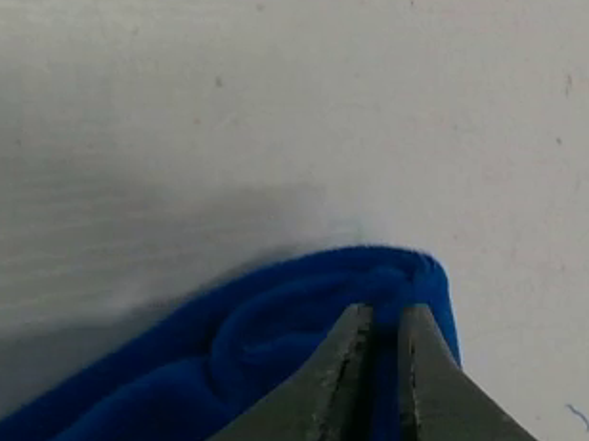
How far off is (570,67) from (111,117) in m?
0.162

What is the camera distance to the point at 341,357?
0.370ft

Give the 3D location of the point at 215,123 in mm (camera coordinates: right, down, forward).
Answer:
(-18, -22, 177)

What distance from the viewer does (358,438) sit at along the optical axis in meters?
0.084

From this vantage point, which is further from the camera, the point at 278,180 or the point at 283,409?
the point at 278,180

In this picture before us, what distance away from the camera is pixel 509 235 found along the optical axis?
244mm

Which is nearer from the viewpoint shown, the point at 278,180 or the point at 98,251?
the point at 98,251

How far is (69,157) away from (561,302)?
0.185m

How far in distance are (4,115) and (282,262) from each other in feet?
0.231

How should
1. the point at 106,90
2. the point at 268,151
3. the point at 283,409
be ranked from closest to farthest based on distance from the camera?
the point at 283,409 → the point at 106,90 → the point at 268,151

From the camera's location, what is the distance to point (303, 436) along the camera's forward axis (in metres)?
0.086

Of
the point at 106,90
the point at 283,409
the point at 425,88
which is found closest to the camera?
the point at 283,409

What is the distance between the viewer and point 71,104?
158mm

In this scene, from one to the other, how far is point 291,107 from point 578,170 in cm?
12.9

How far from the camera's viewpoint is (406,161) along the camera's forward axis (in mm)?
212

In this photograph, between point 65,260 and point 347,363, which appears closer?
point 347,363

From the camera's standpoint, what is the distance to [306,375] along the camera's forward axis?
0.350ft

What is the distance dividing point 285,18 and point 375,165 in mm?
48

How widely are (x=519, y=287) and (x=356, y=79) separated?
0.102 metres

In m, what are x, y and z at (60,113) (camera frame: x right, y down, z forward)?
(-0.046, -0.021, 0.157)

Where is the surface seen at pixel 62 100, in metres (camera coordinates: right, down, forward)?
(-0.045, -0.024, 0.157)

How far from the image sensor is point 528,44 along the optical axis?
23.5 centimetres

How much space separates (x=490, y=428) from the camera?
0.275 ft
